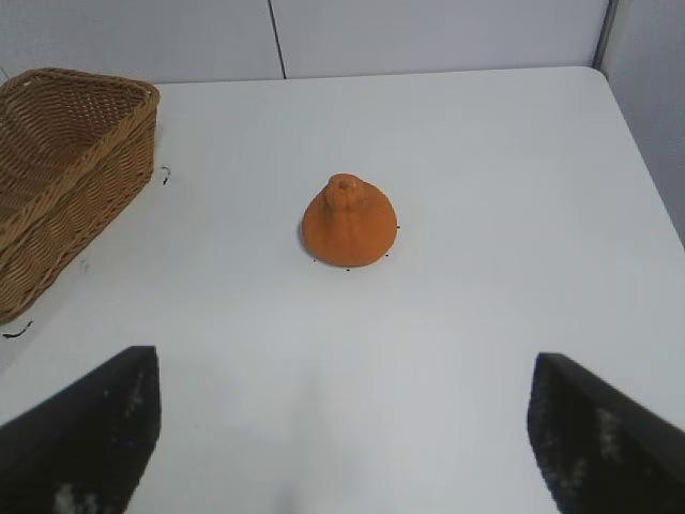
**Question:** what is distance of the spot at pixel [37, 348] to the camera
[centimetres]
**Answer:** 44.1 cm

**Question:** What's the distance from my viewpoint to the spot at pixel [320, 32], in centimetres?
**Answer:** 66.1 cm

**Question:** How far away does the spot at pixel [179, 253] sit from the point where this was shot, in centimetres?
**Answer:** 50.3 cm

**Question:** Tell me the distance between the camera and the spot at pixel [385, 241]. [centimetres]
**Answer:** 47.2 cm

**Question:** Which has the lower depth value, the spot at pixel [201, 288] or the spot at pixel [298, 100]?
**Answer:** The spot at pixel [201, 288]

**Question:** What's the depth of the spot at pixel [197, 483] in this frame, in centimetres?
**Answer:** 35.8 cm

**Question:** Judging from the image, how far is the spot at pixel [320, 32] from the spot at pixel [37, 348], in centimetres?
**Answer:** 45.5 cm

